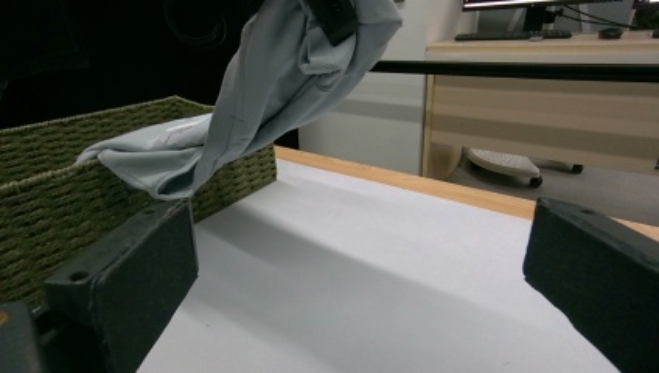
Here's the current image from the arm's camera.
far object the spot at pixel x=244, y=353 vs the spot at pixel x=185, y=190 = the spot at pixel x=185, y=190
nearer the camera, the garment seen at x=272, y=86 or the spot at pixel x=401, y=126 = the garment seen at x=272, y=86
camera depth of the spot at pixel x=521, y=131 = 51.4 inches
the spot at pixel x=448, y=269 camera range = 13.4 inches
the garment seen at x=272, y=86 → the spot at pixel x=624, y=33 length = 62.6 inches
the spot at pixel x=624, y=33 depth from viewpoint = 48.9 inches
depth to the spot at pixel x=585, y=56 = 42.4 inches
